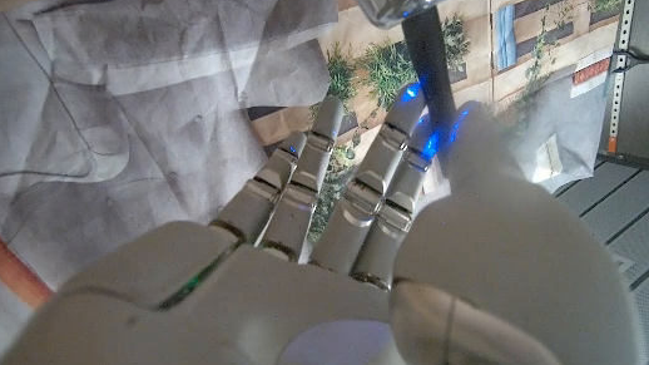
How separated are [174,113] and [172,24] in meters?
0.121

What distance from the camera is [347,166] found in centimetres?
57.9

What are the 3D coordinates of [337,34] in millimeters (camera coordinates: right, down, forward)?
(25, -239, 504)

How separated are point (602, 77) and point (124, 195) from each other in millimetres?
1227

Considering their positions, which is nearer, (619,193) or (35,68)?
(35,68)

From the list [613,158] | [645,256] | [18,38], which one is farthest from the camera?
[613,158]

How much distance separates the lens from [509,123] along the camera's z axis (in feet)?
2.251

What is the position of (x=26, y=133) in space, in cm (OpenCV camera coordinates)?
(-42.4, -6.3, 43.7)

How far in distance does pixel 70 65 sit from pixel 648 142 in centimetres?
257.6

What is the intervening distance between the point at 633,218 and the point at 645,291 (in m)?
0.455

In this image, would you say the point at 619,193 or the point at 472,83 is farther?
the point at 619,193

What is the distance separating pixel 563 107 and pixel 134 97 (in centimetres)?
101.4

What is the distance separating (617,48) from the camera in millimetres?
1538

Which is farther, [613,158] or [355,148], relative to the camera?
[613,158]

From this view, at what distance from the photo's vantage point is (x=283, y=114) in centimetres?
53.9

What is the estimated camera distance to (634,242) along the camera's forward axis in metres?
1.309

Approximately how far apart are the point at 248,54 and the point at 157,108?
0.170 metres

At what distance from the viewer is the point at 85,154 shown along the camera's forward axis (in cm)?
45.9

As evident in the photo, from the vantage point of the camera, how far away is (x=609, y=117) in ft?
5.589

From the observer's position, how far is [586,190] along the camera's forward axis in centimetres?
167.1

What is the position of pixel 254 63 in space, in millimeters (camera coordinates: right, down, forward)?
(-121, -194, 518)

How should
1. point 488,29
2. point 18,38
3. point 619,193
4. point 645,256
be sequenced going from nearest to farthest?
point 18,38, point 488,29, point 645,256, point 619,193

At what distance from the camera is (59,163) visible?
45.5 centimetres
